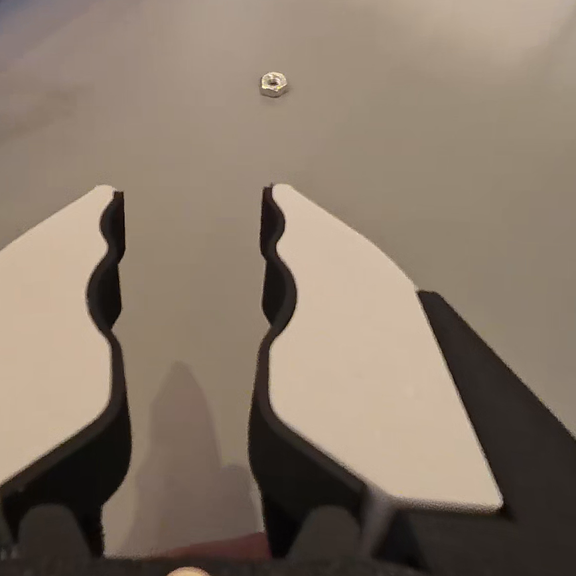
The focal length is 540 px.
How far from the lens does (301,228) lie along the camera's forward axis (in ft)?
0.363

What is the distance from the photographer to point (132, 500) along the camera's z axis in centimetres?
18.3

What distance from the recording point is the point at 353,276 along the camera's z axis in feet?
0.329

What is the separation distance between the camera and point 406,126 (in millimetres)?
274

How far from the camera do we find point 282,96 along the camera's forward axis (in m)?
0.283

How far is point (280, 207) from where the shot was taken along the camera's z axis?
11.6 centimetres

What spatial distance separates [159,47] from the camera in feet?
0.986

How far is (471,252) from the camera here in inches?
9.44
